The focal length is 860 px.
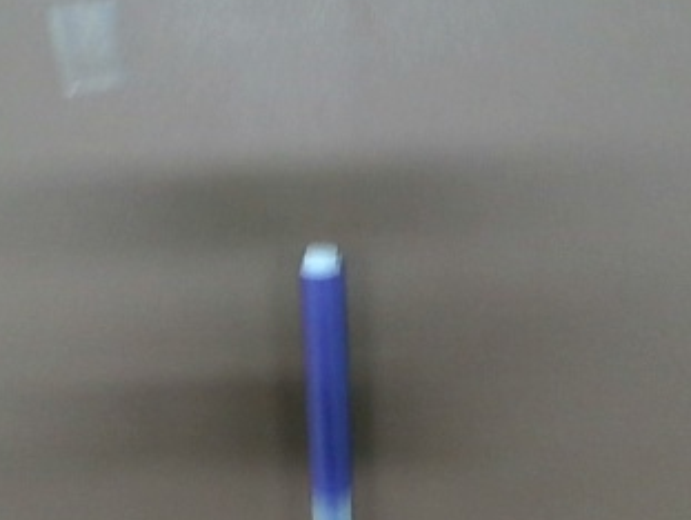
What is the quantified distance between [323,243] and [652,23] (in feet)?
0.458

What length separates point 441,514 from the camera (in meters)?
0.353

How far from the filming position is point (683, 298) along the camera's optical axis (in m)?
0.337

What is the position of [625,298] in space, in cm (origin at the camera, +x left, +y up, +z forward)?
(-10.5, -1.5, 33.5)

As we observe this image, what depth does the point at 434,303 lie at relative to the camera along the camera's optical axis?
0.332 meters

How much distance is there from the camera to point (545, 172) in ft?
1.057

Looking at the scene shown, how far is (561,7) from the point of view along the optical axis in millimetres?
309

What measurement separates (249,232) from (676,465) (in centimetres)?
19.4

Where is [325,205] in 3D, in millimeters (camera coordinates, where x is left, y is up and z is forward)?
(8, 20, 321)

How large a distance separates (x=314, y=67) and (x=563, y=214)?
107 mm

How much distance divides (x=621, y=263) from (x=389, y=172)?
0.094 meters

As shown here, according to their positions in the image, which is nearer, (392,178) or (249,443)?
(392,178)

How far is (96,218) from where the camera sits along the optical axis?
31.7 cm

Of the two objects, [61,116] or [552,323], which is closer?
[61,116]

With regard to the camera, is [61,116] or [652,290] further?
[652,290]

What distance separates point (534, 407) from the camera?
1.129ft

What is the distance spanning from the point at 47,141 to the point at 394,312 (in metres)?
0.145

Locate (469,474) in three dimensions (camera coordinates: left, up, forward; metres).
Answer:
(-0.049, -0.086, 0.350)

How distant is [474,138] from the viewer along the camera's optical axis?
1.043 feet

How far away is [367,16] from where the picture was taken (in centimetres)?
30.6
